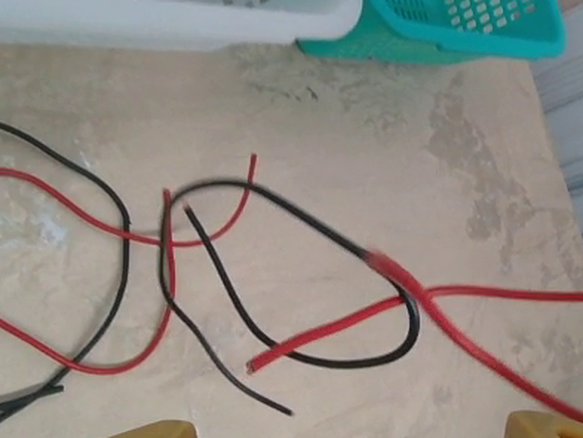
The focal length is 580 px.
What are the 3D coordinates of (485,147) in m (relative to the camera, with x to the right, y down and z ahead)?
(0.195, -0.072, 0.567)

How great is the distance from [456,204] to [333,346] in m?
0.200

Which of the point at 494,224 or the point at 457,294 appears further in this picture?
the point at 494,224

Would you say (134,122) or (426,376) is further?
(426,376)

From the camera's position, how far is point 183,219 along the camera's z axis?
0.348 meters

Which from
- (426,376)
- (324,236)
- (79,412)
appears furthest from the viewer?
(426,376)

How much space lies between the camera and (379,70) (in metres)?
0.492

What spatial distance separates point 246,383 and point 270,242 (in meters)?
0.091

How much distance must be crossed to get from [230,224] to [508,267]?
30.6 centimetres

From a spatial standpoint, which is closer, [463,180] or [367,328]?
[367,328]

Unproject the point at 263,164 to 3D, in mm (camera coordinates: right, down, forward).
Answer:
(-18, -37, 394)

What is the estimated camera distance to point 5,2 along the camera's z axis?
0.208m

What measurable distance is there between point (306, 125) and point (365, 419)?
0.213 metres

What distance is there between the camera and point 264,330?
0.364 m

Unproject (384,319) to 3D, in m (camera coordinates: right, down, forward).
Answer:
(0.070, 0.075, 0.428)

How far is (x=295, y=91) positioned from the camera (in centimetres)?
42.7

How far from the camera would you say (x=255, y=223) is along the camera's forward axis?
1.241 feet

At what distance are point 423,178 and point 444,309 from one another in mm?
113

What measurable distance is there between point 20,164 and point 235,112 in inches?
5.49

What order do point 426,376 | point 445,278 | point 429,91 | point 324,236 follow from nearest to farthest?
point 324,236 → point 426,376 → point 445,278 → point 429,91

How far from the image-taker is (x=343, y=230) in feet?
1.391

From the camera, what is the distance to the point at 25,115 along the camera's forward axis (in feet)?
1.013

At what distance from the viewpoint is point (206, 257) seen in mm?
351
